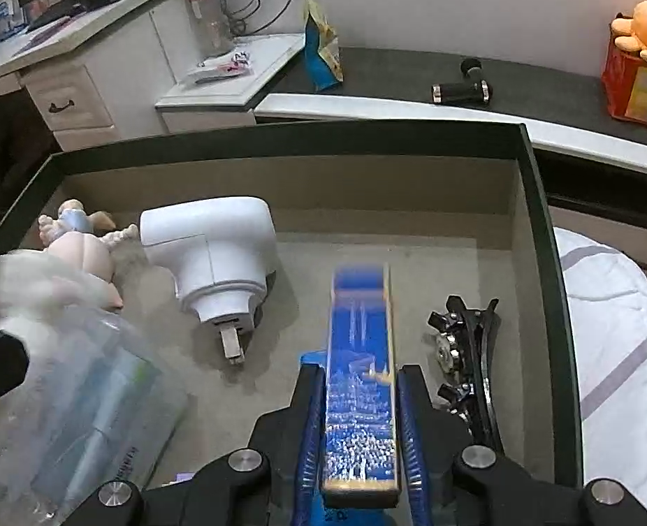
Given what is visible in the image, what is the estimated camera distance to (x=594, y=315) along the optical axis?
16.2 centimetres

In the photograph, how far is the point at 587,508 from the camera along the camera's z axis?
56mm

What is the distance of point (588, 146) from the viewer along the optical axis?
2.281 ft

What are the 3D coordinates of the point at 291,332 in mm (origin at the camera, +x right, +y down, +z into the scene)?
(-14, 30, 187)

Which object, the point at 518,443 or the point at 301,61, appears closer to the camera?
the point at 518,443

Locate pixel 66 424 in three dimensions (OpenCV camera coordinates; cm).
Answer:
(-8.8, 5.4, 12.0)

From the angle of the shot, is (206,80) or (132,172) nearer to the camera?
(132,172)

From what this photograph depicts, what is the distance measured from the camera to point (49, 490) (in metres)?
0.107

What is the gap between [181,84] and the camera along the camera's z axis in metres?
1.056

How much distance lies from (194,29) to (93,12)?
31.2 cm

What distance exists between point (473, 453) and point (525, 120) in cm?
85.6

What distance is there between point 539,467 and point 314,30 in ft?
3.080

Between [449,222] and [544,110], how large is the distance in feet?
2.522

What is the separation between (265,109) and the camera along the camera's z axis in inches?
36.96

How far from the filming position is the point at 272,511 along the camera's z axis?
0.221 ft

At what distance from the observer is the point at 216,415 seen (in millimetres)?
167

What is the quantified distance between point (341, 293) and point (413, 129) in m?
0.094

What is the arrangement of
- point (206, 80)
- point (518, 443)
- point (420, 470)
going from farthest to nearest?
point (206, 80), point (518, 443), point (420, 470)

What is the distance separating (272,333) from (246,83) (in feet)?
3.039

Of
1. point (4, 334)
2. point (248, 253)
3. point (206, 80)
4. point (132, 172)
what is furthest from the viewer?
point (206, 80)

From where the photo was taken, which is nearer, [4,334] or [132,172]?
[4,334]

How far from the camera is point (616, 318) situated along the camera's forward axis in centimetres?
15.9

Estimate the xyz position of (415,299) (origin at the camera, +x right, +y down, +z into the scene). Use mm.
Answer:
(40, 16, 187)
